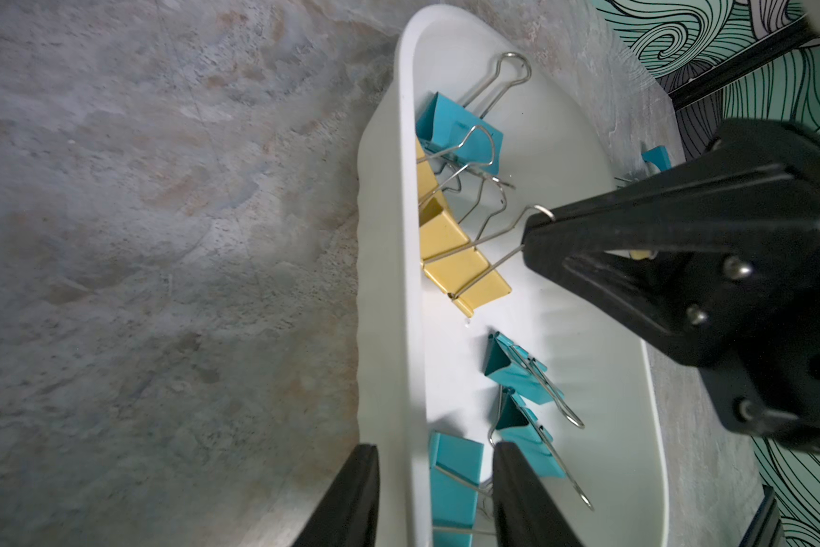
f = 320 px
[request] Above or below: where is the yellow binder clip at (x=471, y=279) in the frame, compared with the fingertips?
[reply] above
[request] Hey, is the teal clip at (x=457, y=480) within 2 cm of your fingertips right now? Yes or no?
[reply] no
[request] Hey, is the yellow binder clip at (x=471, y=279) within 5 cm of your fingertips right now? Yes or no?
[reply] no
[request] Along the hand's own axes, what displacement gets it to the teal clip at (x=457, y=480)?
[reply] right: 0.9 cm, down: 4.8 cm, forward: 2.4 cm
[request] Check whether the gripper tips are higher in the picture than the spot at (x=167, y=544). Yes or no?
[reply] yes
